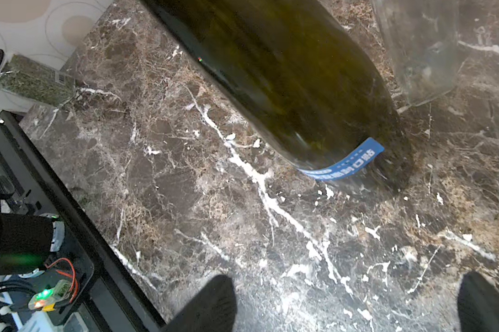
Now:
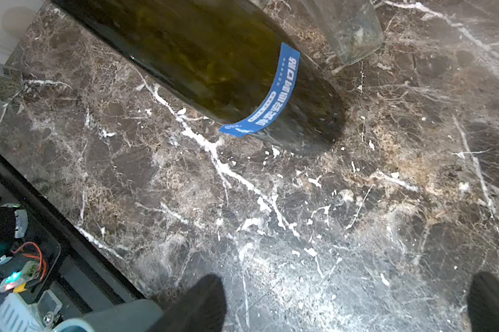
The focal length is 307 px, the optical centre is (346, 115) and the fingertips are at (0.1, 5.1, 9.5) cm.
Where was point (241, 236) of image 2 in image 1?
[286, 283]
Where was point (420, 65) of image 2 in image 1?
[498, 114]
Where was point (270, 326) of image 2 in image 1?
out of view
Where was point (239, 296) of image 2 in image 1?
out of view
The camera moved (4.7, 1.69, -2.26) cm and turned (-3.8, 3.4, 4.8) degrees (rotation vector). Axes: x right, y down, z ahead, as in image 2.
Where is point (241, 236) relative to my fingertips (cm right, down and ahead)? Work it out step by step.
Same point in image 1: (286, 283)
Lens distortion: small
Corrected for the turn = (286, 283) rotated by (3.8, -3.4, -4.8) degrees = (282, 264)
Parallax in x = 282 - 241 = 41 px
Pixels from centre = 282 - 346 = -64 px
Depth = (focal length × move right - pixels from centre × move ahead) / parallax = (307 × 4.7 - (-64) × (-2.26)) / 41 = (1442.9 - 144.64) / 41 = 1298.26 / 41 = 31.7 cm
Right of the camera ≈ -10.8 cm
Down from the camera ≈ 11.7 cm
From the fingertips = (right, down, depth) - fingertips = (-10.8, 11.7, 31.7) - (0.1, 5.1, 9.5) = (-10.9, 6.6, 22.2) cm
Would the fingertips close on that exact spot? no
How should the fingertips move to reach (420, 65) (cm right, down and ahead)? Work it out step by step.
Same point in image 1: (498, 114)
Lens distortion: small
Corrected for the turn = (498, 114) rotated by (3.8, -3.4, -4.8) degrees = (475, 82)
Parallax in x = 475 - 420 = 55 px
Pixels from centre = 475 - 346 = 129 px
Depth = (focal length × move right - pixels from centre × move ahead) / parallax = (307 × 4.7 - 129 × (-2.26)) / 55 = (1442.9 - (-291.54)) / 55 = 1734.44 / 55 = 31.5 cm
Right of the camera ≈ 7.6 cm
Down from the camera ≈ -4.7 cm
From the fingertips = (right, down, depth) - fingertips = (7.6, -4.7, 31.5) - (0.1, 5.1, 9.5) = (7.5, -9.8, 22.0) cm
Would the fingertips close on that exact spot? no
